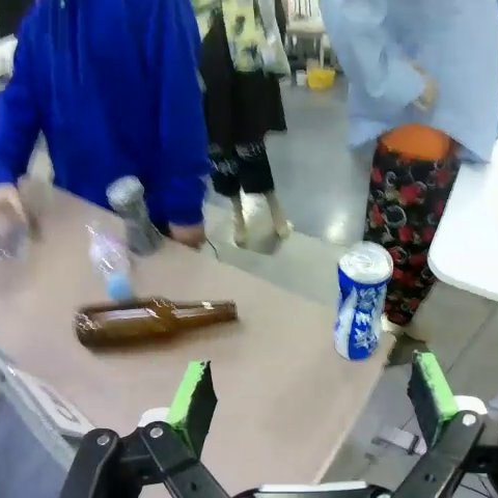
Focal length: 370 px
Question: Planning a pinch grasp on the blue can: how wide is it (millimetres)? Roughly is fine.
Answer: 46

Question: Let me know the depth of the blue can. Use millimetres. Roughly is fine.
Answer: 348

